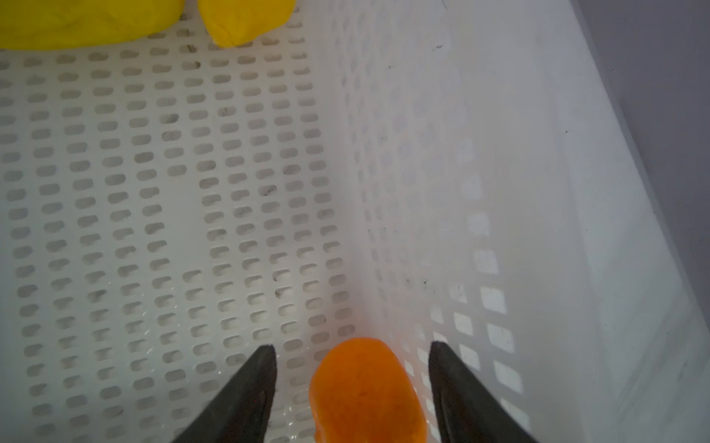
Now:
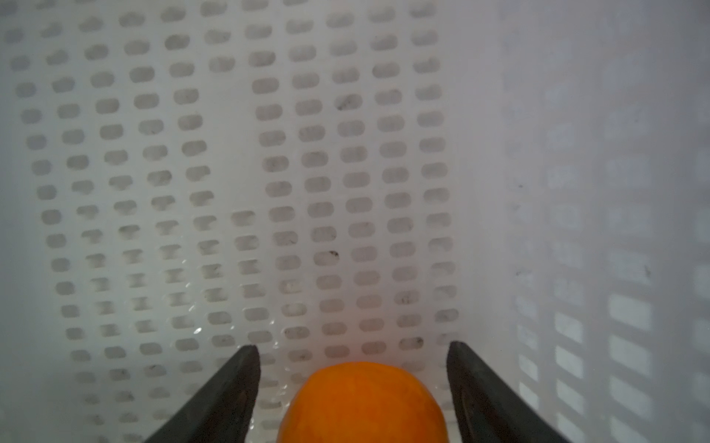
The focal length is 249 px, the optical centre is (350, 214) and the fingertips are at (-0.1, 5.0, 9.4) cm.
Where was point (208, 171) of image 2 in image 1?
[166, 243]
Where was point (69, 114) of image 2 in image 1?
[52, 210]
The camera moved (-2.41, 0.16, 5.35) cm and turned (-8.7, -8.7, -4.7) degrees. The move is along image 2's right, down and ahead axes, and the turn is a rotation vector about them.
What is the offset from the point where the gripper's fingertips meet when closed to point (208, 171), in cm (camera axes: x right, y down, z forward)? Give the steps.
Same point in image 1: (166, 243)
Lens distortion: small, but non-square pixels can throw off triangulation
Depth ~ 10.0 cm
Right of the camera = (x - centre x) * depth / focal length = (208 - 350) * 10.0 / 249 = -5.7 cm
Down from the camera = (y - centre y) * depth / focal length = (171 - 214) * 10.0 / 249 = -1.7 cm
Offset = (right, down, depth) - fingertips = (-5.7, -1.7, 10.0) - (-0.1, 5.0, 9.4) = (-5.6, -6.7, 0.6) cm
Is that point where the fingertips would close? no
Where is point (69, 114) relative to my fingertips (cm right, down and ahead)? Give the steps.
Same point in image 1: (52, 210)
Lens distortion: small
Without the rotation = (52, 210) rotated by (8.7, 8.7, 4.7) degrees = (128, 155)
Disparity in x = 128 - 69 = 59 px
Pixels from centre = 128 - 350 = -222 px
Depth = (focal length * move right - pixels from centre * move ahead) / disparity = (249 * (-2.41) - (-222) * 5.35) / 59 = (-600.09 - (-1187.7)) / 59 = 587.61 / 59 = 10.0 cm
Right of the camera ~ -11.3 cm
Down from the camera ~ -3.8 cm
Offset = (right, down, depth) - fingertips = (-11.3, -3.8, 10.0) - (-0.1, 5.0, 9.4) = (-11.2, -8.8, 0.6) cm
Is that point where the fingertips would close? no
